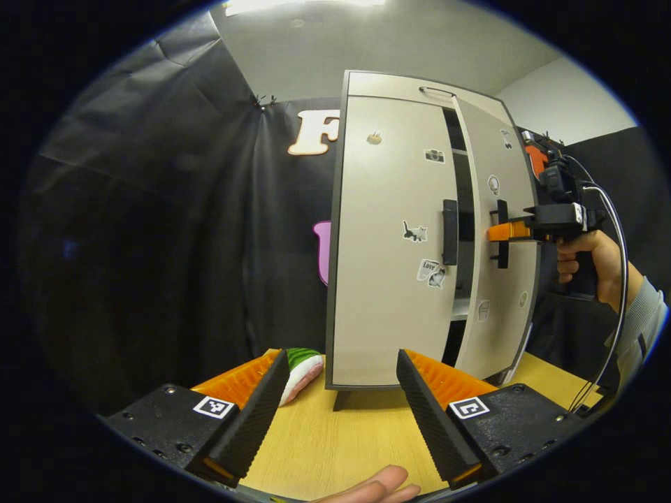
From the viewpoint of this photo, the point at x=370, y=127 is 42.3 centimetres away.
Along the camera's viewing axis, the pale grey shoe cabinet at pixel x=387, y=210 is 41.9 centimetres out.
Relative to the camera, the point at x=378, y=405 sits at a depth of 49.6 centimetres.
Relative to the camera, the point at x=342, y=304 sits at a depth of 42.7 centimetres.
